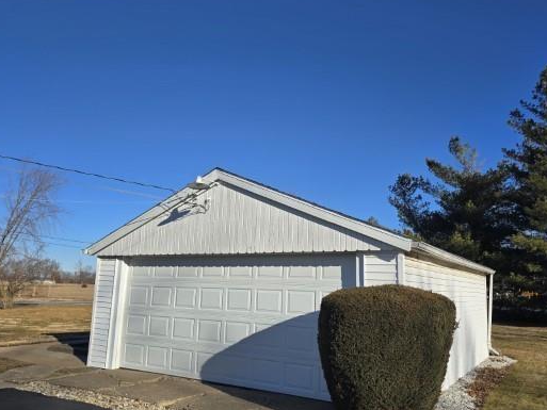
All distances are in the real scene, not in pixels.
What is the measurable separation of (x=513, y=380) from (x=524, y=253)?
18265 mm

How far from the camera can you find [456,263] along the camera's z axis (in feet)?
30.5

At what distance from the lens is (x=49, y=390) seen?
7187 mm

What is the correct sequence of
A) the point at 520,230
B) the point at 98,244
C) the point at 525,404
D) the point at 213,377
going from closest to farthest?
the point at 525,404, the point at 213,377, the point at 98,244, the point at 520,230

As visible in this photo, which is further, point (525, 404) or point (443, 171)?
point (443, 171)

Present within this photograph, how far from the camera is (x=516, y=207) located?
1037 inches

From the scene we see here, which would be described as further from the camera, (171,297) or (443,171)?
(443,171)

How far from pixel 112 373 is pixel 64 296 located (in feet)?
160

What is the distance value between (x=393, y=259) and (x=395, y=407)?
2.22 meters

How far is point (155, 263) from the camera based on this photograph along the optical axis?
9.67 metres

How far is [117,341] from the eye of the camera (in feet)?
31.6

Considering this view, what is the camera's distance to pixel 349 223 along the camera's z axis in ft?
23.0

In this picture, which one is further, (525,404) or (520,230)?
(520,230)

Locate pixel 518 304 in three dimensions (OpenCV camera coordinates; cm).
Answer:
(1399, 567, 2531)

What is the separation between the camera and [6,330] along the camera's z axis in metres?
16.4

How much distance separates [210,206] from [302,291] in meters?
2.67

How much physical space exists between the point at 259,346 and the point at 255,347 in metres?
0.09

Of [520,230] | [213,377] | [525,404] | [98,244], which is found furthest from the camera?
[520,230]

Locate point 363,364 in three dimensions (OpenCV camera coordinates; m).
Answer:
(1.01, 1.81, 5.01)

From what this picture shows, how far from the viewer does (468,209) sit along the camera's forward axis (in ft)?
83.4

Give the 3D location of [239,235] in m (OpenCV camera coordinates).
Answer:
(-0.63, 0.58, 8.31)

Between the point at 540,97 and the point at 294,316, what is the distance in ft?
84.6

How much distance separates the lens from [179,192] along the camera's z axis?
30.6ft
